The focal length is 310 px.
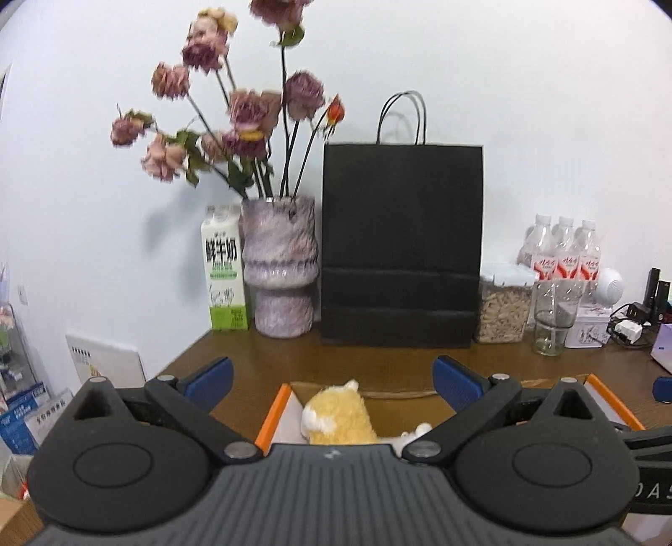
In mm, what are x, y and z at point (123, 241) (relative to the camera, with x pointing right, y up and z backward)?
(-550, 104, -686)

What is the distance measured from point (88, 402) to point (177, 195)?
667 mm

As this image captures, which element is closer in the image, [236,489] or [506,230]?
[236,489]

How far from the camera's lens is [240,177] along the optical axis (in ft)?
1.562

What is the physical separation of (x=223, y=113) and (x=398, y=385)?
60.9 centimetres

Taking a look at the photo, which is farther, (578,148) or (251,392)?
(578,148)

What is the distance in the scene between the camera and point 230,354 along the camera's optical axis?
1.590 feet

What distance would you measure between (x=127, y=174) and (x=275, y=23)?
581 millimetres

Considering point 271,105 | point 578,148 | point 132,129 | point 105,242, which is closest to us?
point 271,105

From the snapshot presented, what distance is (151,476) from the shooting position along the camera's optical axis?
0.044m

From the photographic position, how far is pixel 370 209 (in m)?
0.470

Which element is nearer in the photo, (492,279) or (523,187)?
(492,279)

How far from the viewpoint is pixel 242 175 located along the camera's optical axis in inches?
18.83

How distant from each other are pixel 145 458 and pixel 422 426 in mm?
235

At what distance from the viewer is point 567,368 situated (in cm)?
38.4

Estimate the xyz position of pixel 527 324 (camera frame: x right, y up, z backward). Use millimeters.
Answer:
(360, -80, -499)

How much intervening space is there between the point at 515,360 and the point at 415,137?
0.428m

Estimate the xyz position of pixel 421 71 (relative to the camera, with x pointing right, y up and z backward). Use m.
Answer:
(0.166, 0.399, -0.482)

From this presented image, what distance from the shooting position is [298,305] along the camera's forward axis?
1.779 feet

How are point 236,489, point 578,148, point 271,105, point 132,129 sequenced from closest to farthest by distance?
point 236,489
point 271,105
point 132,129
point 578,148

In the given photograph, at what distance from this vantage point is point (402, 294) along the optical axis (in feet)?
1.602

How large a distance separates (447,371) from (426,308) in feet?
1.235

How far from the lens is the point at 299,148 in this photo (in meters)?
0.551
